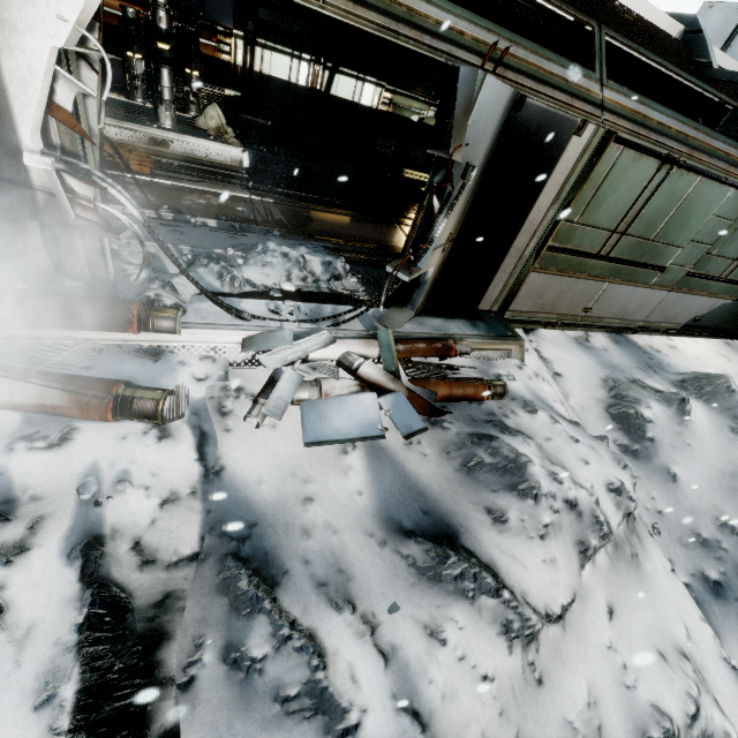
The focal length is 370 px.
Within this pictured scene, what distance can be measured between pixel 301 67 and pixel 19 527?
456 inches

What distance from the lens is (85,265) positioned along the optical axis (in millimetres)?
3762

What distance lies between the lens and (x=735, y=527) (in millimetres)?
4645

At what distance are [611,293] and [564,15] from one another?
408cm

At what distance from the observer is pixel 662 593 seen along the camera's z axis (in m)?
3.94

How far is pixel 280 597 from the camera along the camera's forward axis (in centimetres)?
248

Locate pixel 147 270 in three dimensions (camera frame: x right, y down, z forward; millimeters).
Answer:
(-2505, -1113, 4164)

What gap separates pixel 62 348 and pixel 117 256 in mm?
1467

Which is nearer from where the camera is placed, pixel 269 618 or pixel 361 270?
pixel 269 618

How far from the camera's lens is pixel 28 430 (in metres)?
2.74

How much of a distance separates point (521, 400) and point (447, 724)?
11.0 ft

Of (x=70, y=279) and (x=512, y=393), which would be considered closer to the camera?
(x=70, y=279)

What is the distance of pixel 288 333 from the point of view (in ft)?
13.2

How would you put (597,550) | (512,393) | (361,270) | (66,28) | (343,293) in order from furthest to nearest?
1. (361,270)
2. (343,293)
3. (512,393)
4. (597,550)
5. (66,28)

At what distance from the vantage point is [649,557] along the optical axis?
166 inches

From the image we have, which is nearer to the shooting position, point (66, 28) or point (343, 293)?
point (66, 28)

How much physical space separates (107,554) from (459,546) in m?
2.49

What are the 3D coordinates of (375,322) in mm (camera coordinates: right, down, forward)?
(84, -615, 4859)

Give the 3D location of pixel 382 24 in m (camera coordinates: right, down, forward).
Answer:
(0.12, -3.11, 3.33)

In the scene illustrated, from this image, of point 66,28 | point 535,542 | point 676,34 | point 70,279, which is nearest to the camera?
point 66,28

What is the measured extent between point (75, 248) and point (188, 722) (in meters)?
4.01

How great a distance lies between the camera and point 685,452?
17.2 ft

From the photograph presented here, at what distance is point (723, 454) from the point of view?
17.4 feet
